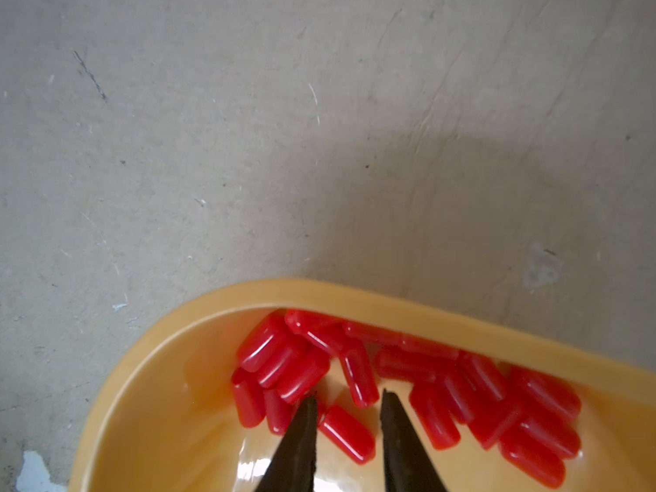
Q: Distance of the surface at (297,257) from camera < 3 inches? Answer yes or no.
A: no
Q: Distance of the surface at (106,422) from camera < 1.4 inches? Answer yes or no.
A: no
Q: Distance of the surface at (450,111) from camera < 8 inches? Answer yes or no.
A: yes
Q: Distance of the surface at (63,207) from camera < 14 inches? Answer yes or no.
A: yes
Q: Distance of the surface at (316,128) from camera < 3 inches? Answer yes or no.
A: no
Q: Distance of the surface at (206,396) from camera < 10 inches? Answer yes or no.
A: yes
